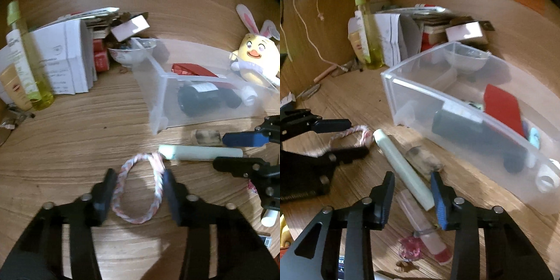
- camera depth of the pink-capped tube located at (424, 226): 9.9 centimeters
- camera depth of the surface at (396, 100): 13.7 centimeters
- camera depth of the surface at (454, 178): 13.8 centimeters
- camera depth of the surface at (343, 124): 16.1 centimeters
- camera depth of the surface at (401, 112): 15.3 centimeters
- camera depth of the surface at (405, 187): 13.3 centimeters
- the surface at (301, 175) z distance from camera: 7.0 centimeters
